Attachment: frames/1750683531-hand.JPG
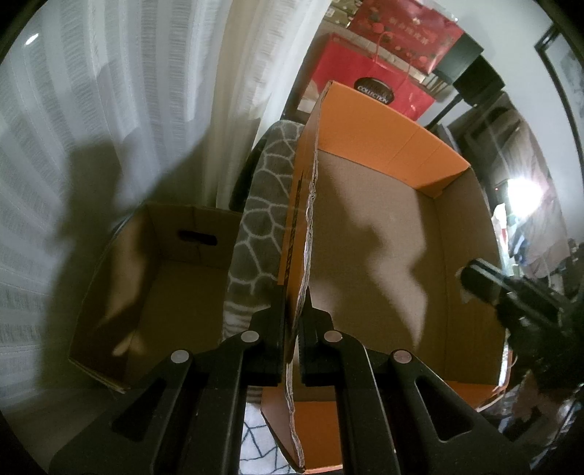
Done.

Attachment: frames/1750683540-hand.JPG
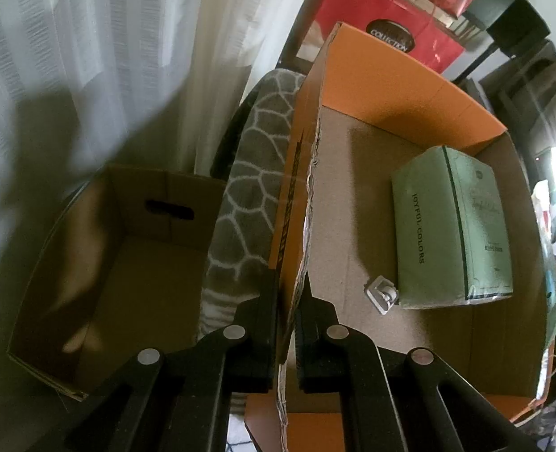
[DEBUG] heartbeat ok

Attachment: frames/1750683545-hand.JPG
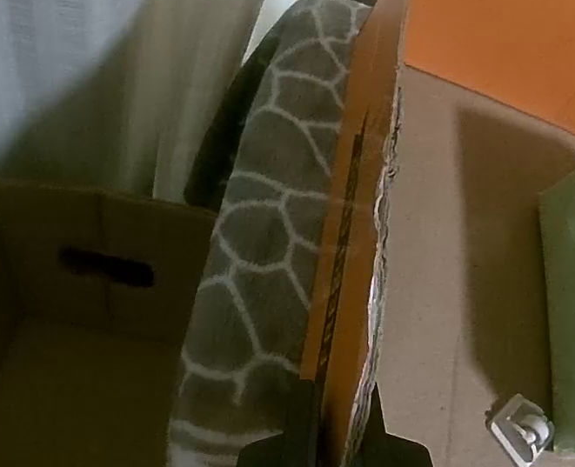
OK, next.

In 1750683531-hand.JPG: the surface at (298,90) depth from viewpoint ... 0.519 meters.
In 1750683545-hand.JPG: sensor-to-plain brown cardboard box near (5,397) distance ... 0.420 meters.
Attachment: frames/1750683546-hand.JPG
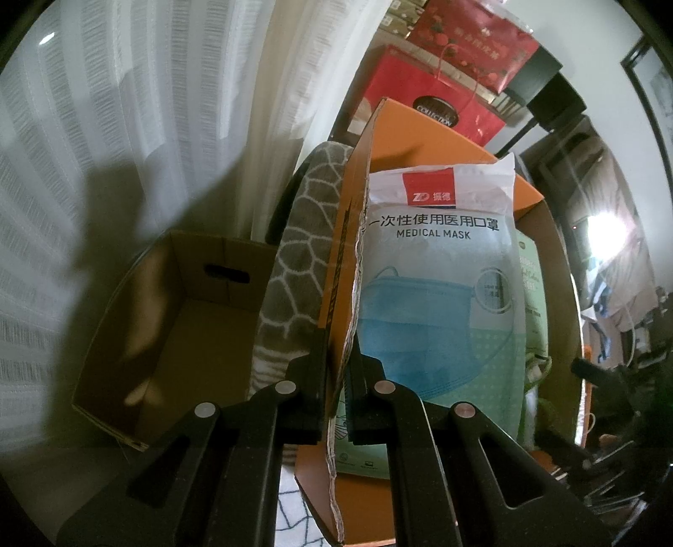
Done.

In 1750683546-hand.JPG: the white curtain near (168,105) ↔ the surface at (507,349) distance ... 0.355 meters.
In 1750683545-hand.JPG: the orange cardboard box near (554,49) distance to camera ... 0.238 meters.
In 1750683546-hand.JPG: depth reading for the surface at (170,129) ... 0.207 meters.
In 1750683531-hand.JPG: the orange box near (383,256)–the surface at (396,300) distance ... 0.052 meters.
